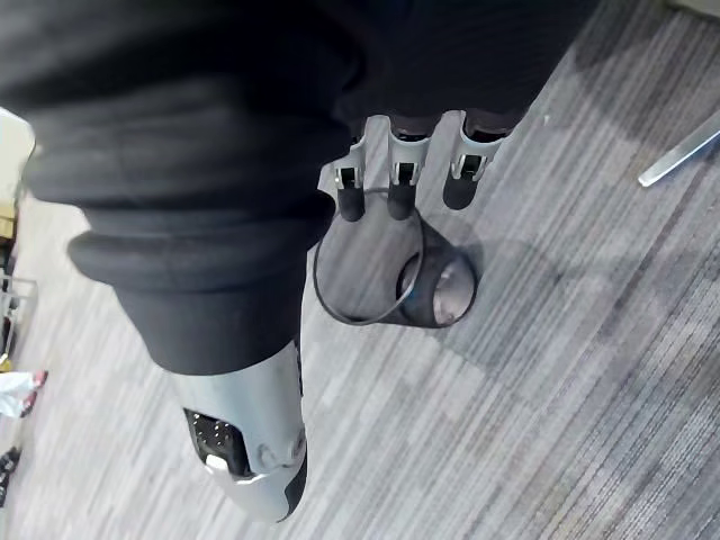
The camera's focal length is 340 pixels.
Query: depth from camera for pixel (649, 309)
(A) 49.7 centimeters
(B) 11.4 centimeters
(C) 30.4 centimeters
(D) 18.6 centimeters
Result: A
Query: depth from camera for pixel (699, 216)
(A) 48.4 centimeters
(B) 25.5 centimeters
Result: A
Query: depth from camera for pixel (511, 467)
(A) 169.4 centimeters
(B) 32.5 centimeters
(C) 56.4 centimeters
(D) 97.8 centimeters
Result: C
